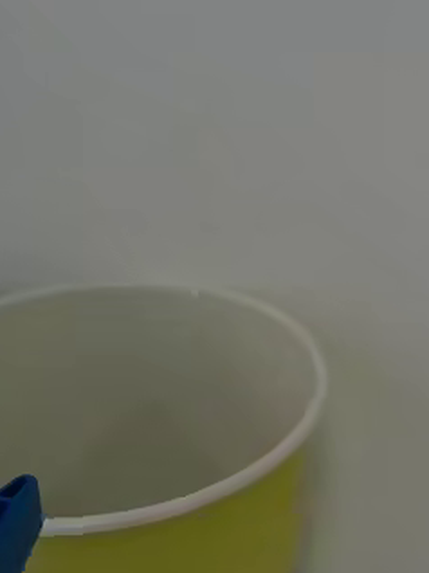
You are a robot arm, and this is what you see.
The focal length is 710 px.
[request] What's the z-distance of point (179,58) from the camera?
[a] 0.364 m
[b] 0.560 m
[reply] [a] 0.364 m
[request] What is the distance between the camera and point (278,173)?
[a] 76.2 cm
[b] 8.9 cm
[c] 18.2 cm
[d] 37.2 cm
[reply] [d] 37.2 cm
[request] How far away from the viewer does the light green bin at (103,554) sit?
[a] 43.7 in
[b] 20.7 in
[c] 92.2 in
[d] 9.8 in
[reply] [d] 9.8 in
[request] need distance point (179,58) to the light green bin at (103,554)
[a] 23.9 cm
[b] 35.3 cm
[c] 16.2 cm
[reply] [a] 23.9 cm
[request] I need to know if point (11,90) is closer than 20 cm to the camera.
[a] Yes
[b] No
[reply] [b] No
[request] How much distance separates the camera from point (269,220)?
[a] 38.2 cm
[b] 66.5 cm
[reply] [a] 38.2 cm
